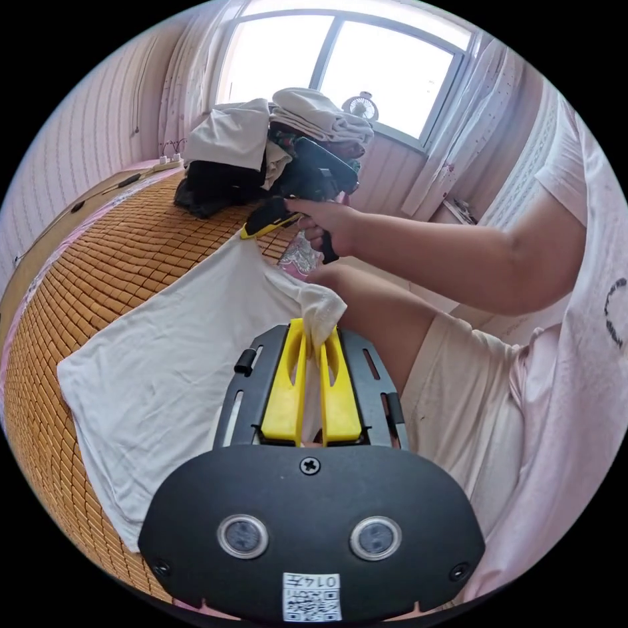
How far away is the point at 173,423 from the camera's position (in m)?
0.162

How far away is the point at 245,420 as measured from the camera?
0.061m

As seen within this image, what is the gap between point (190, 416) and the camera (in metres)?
0.177

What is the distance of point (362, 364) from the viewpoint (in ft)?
0.279

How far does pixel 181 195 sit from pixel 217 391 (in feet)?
2.096

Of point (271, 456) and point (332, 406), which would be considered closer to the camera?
point (271, 456)

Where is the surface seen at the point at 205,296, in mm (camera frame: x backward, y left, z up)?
(-267, 171, 28)

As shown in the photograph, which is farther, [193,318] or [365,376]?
[193,318]

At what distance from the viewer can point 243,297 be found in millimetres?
291

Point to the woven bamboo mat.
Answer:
[116,246]

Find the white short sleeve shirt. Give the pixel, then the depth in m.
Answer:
(162, 372), 0.188 m

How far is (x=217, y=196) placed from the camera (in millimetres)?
465

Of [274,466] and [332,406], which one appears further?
[332,406]

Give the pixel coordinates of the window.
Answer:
[342, 60]

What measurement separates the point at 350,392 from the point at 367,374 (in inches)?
0.50

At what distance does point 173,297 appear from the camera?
0.253 m

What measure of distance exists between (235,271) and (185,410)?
0.233 meters

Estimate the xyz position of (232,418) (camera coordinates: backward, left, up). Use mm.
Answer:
(-62, 32, -40)

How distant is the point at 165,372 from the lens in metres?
0.190

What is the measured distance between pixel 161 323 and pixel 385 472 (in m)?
0.310
